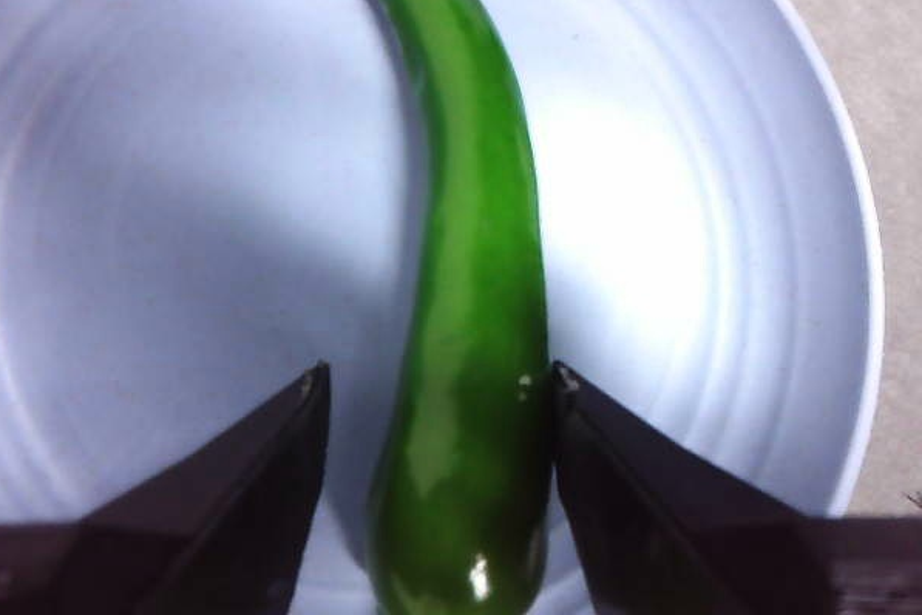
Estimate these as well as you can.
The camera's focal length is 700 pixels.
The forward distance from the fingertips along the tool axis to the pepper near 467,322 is 0.5 cm.
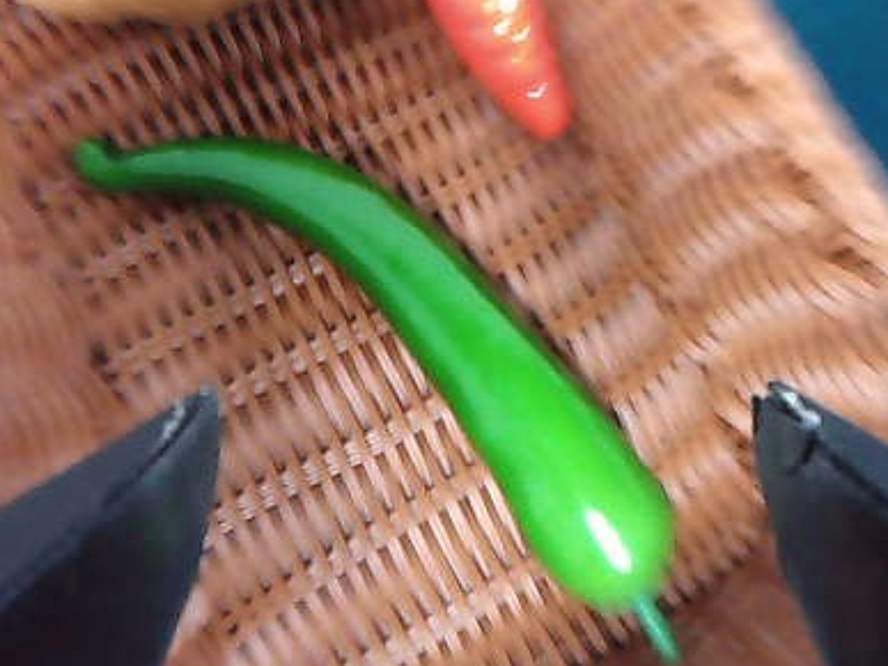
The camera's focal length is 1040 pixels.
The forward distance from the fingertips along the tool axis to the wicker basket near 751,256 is 11.2 cm.
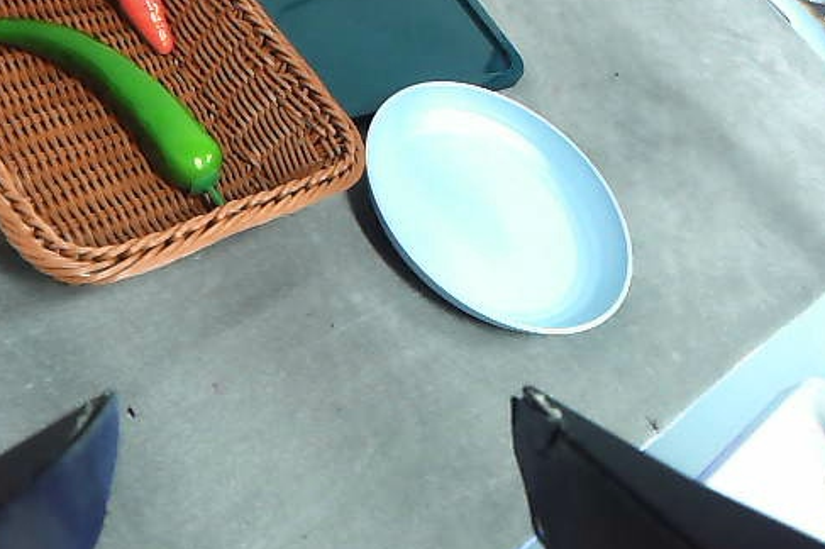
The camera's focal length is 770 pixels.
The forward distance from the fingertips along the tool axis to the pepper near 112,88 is 29.8 cm.
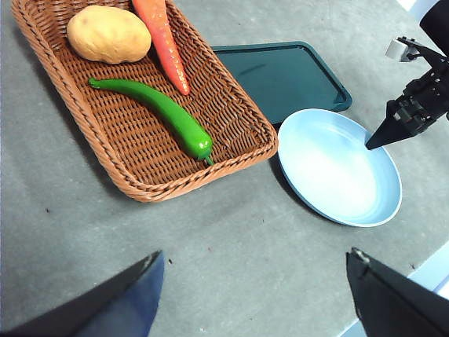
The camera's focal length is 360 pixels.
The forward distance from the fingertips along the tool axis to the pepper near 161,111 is 29.9 cm.
